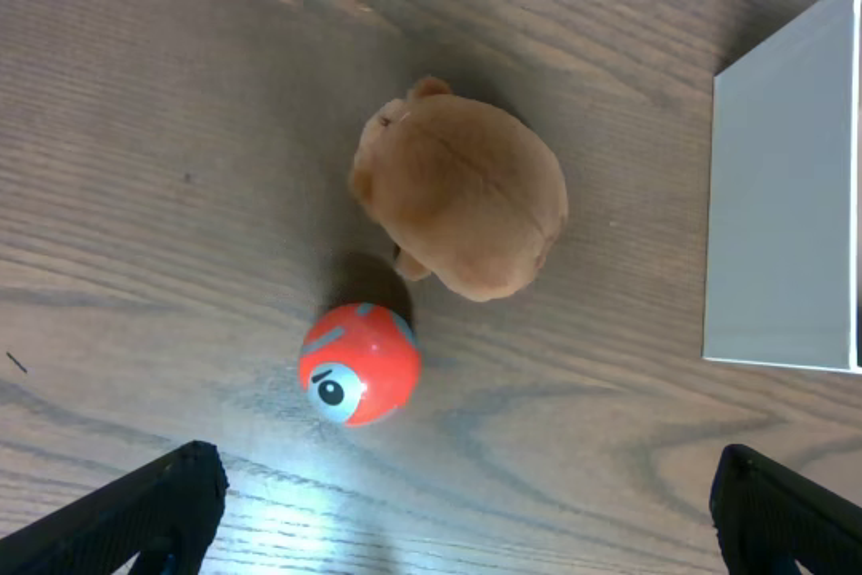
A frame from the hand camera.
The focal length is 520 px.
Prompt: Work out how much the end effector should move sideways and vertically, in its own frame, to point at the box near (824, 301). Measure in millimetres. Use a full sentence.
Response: Aligning the claw with the box near (824, 301) in the gripper's own frame takes 166 mm to the right and 36 mm down.

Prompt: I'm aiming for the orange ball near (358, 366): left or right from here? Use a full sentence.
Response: Compared with the jaws, the orange ball near (358, 366) is off to the left.

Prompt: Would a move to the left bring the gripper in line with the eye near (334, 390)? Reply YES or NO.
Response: YES

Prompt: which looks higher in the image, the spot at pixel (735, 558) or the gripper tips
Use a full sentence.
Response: The gripper tips are higher in the image.

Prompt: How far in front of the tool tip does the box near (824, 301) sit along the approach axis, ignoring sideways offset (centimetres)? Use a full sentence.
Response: The forward offset of the box near (824, 301) from the gripper's fingertips along the gripper's axis is 13.6 cm.

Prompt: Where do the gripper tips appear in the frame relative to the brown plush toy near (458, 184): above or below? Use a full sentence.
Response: In the frame, the gripper tips are below the brown plush toy near (458, 184).

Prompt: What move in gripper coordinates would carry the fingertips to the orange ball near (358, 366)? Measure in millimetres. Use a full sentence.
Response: The hand-frame displacement from the fingertips to the orange ball near (358, 366) is 44 mm to the left, 59 mm down and 118 mm forward.

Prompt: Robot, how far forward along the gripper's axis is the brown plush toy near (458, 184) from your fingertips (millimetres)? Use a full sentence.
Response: The axial distance from the jaws to the brown plush toy near (458, 184) is 149 mm.

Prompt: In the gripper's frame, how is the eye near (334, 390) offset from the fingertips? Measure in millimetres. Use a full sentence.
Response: The fingertips will meet the eye near (334, 390) after a gripper-frame move of 55 mm to the left, 69 mm down and 114 mm forward.

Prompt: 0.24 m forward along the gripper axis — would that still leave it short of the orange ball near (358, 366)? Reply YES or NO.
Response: NO

